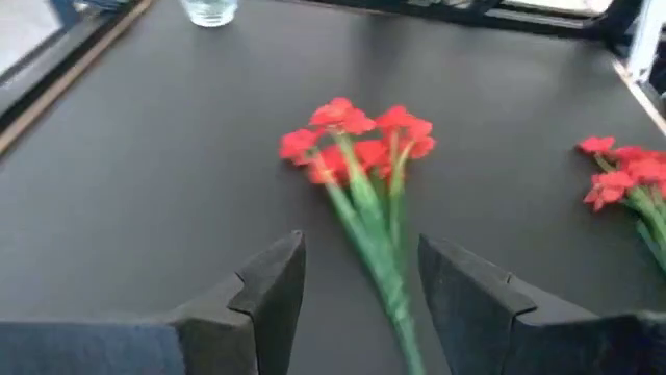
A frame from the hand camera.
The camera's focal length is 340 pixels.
Seen from the camera, the point at x=150, y=155 lies further off than the point at x=96, y=335 by about 11.1 in.
Judging by eye, the point at x=35, y=205 is 10.8 in from the camera.
The distance from the camera to the point at x=314, y=316 is 9.4 in.
From the lens, the point at x=604, y=236 is about 11.9 in away.
The point at x=367, y=257 sits 10.6 in from the camera.
Looking through the camera, the point at x=380, y=25 is about 19.8 in away.
